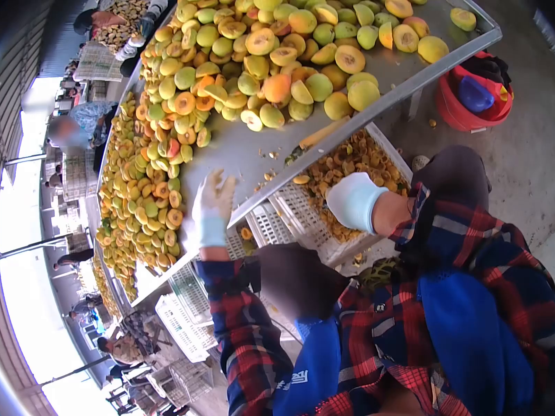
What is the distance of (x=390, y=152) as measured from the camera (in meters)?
0.442

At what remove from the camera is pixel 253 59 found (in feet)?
1.157

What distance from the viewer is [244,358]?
257 mm

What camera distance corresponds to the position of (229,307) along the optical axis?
1.093 ft

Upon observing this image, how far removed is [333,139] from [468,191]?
9.25 inches

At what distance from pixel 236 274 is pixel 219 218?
0.103m

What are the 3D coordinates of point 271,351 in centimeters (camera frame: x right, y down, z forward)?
(-1.1, 23.8, 29.4)

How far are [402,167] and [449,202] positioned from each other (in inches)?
9.71

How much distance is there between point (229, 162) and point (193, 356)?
1.532m

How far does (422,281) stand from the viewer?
215 mm

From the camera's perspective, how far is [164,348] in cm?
214.6

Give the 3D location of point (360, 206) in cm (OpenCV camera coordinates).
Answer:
(11.5, -0.3, 27.9)

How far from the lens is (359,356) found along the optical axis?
0.544ft

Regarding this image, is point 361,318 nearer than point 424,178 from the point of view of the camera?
Yes

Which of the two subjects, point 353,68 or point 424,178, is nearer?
point 424,178

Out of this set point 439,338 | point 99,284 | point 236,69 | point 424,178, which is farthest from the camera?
point 99,284

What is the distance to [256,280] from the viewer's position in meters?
0.394

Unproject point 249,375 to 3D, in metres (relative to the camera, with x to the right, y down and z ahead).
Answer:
(-0.040, 0.225, 0.219)

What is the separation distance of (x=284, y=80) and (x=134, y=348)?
2727 mm

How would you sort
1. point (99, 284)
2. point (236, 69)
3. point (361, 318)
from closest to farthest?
point (361, 318), point (236, 69), point (99, 284)

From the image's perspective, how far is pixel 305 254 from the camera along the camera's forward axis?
0.460 metres

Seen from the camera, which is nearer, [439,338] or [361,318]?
[439,338]

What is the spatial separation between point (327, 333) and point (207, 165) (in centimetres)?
53.4
